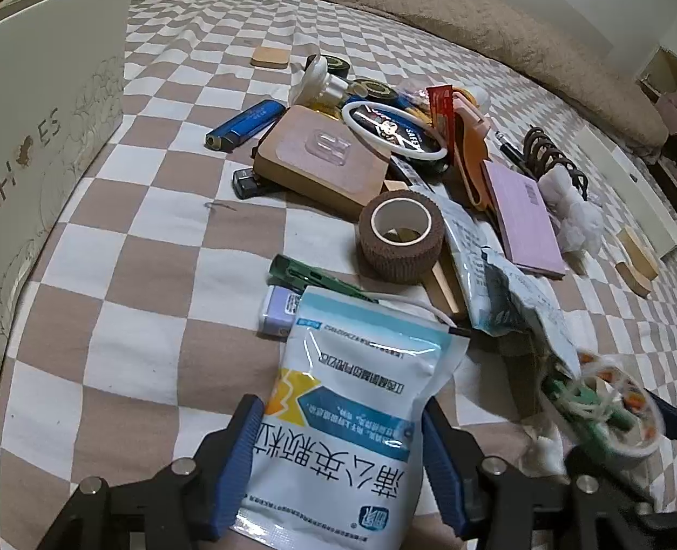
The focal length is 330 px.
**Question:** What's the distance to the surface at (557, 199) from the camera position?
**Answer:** 239 millimeters

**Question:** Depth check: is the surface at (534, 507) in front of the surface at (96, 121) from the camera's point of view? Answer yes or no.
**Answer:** yes

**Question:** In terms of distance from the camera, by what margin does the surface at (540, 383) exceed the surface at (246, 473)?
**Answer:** 40 millimeters

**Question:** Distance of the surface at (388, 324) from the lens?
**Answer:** 114 millimeters

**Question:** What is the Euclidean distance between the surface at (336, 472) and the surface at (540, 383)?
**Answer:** 99 millimeters

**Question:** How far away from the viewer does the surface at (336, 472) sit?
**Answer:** 94 millimeters

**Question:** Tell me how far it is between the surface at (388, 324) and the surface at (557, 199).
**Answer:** 230 millimeters

